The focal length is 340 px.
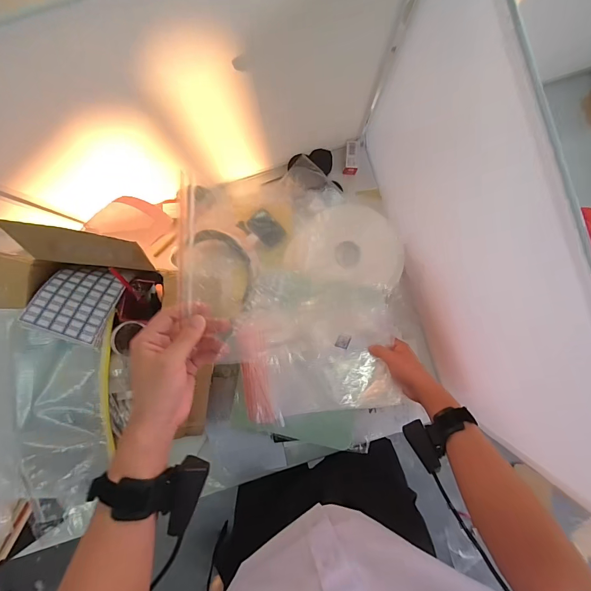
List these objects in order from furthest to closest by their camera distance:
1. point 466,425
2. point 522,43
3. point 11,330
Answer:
point 11,330
point 466,425
point 522,43

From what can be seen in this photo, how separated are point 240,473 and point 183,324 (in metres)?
0.483

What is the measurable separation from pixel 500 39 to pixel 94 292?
2.032 feet

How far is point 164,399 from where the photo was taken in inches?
13.33

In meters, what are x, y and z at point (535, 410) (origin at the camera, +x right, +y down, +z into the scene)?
(0.284, 0.136, 0.406)

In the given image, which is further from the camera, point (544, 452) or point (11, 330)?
point (11, 330)

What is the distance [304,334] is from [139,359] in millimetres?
324

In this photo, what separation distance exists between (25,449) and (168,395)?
1.388 ft

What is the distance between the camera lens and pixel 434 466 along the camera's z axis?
1.606 feet

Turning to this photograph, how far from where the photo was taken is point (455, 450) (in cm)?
46.4

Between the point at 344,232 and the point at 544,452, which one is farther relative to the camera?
the point at 344,232

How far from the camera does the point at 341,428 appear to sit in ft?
2.183

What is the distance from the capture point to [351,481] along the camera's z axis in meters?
0.659

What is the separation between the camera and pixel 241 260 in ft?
2.269

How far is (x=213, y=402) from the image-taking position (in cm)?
68.5

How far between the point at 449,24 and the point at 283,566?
57.4 centimetres

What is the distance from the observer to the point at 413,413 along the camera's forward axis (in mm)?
672

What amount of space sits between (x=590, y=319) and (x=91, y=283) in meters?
0.661

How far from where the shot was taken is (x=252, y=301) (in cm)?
62.2

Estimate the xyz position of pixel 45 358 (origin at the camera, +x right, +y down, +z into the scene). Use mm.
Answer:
(-410, 104, 564)

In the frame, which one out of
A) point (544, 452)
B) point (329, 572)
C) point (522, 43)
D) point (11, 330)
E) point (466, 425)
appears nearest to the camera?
point (522, 43)

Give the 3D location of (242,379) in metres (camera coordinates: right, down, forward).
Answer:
(-0.098, 0.155, 0.634)

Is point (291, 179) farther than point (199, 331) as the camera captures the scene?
Yes
